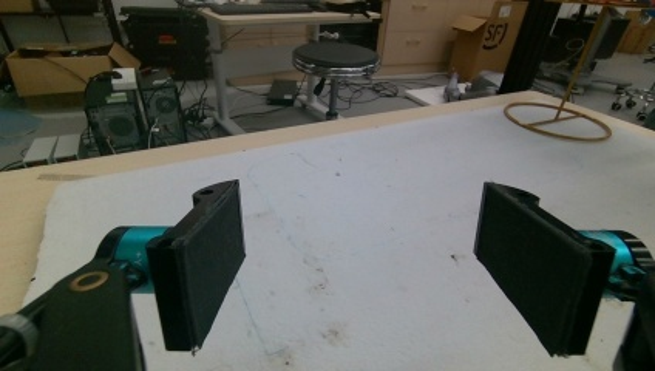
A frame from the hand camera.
direct distance the spot at (142, 203)–the spot at (454, 299) (centimeters): 28.8
depth excess of the spot at (454, 299) over the spot at (646, 258) (centimeters): 17.7
the spot at (25, 226) depth estimate (centimeters): 29.8
the spot at (142, 203) depth (centimeters): 31.9
the spot at (576, 323) depth (from camera) (centimeters): 6.5
the spot at (224, 313) depth estimate (centimeters): 22.2
depth of the spot at (492, 257) (centimeters): 9.4
